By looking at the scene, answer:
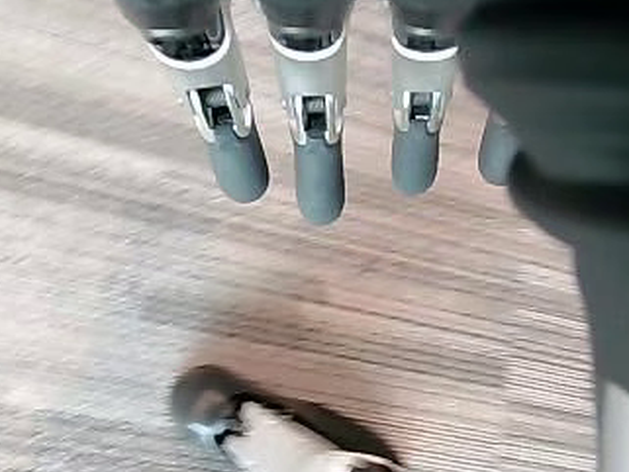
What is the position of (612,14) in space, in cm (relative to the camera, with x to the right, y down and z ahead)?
(2.6, -1.9, 5.2)

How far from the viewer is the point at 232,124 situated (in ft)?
0.530

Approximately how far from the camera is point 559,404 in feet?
1.574

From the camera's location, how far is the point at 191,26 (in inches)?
4.37

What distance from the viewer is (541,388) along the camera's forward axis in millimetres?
479

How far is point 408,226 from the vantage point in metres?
0.483

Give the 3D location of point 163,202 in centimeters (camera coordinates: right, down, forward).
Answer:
(-11.1, -2.3, 44.8)

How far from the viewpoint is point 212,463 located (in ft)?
1.375

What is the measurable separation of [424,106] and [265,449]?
0.910 feet

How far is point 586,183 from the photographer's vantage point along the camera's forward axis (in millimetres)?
60

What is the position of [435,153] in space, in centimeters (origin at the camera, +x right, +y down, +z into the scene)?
(3.9, -2.6, 19.0)

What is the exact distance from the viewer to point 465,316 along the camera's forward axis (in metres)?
0.478

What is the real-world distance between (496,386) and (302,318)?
172 mm

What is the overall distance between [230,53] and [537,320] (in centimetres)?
42.5

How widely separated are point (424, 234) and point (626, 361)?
42.5 cm

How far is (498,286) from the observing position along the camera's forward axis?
1.602 feet
